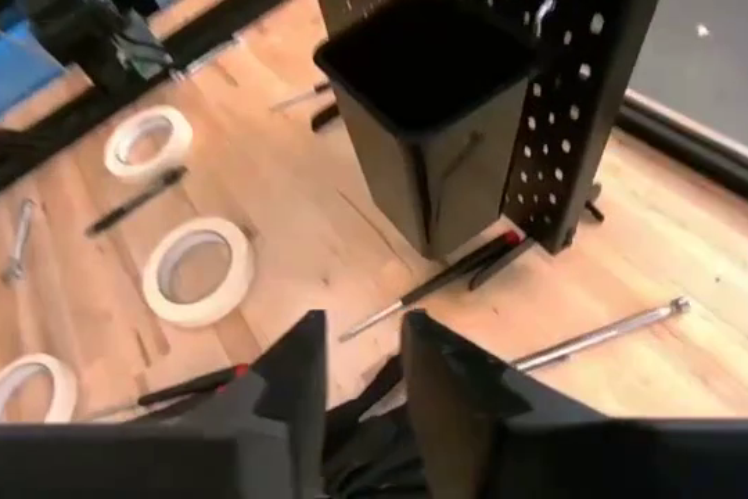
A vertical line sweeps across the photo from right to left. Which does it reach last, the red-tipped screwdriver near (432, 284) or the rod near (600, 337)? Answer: The red-tipped screwdriver
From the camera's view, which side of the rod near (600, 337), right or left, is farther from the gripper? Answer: Right
